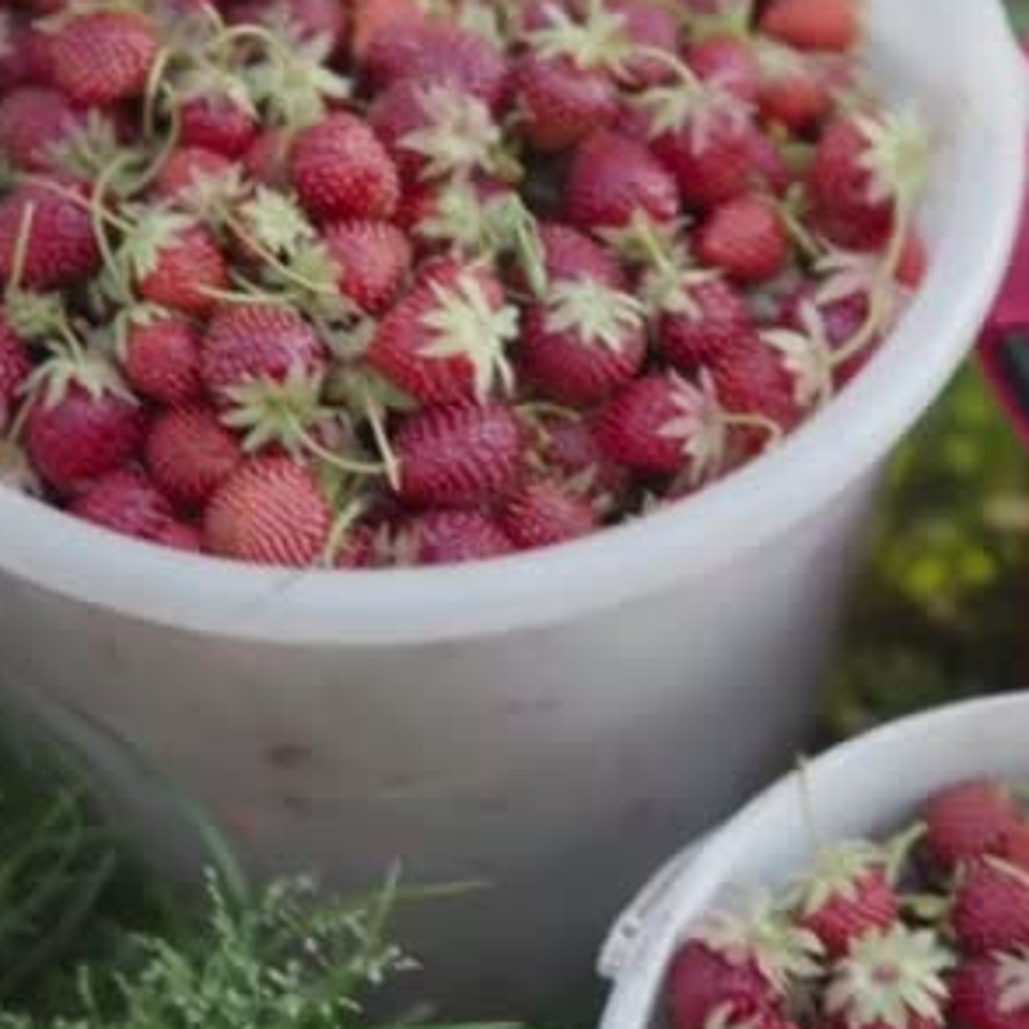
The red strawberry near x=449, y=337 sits 80.6 centimeters from the camera.
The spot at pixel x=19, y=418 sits 81.7 centimeters from the camera.
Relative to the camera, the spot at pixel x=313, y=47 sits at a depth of 85.4 centimeters.
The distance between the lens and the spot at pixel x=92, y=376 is 81.4 centimeters.
